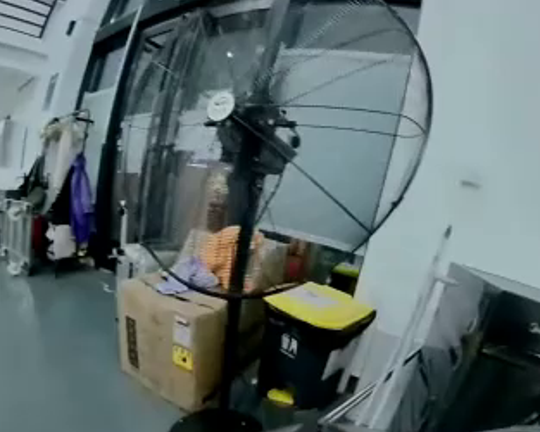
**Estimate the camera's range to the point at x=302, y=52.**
68.1 in

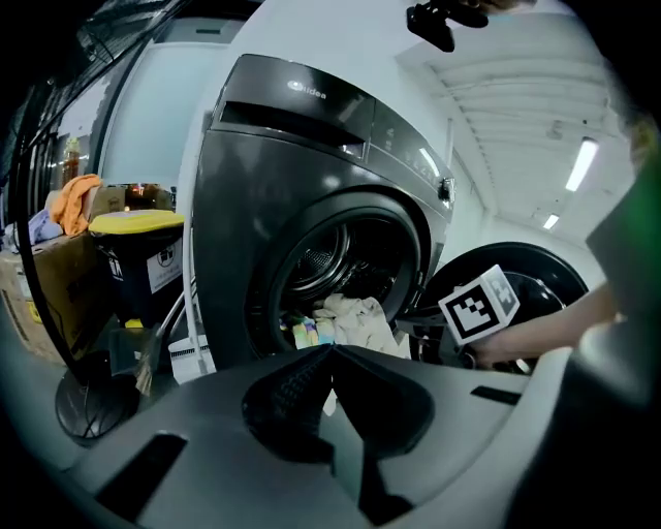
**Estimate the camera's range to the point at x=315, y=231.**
8.7 in

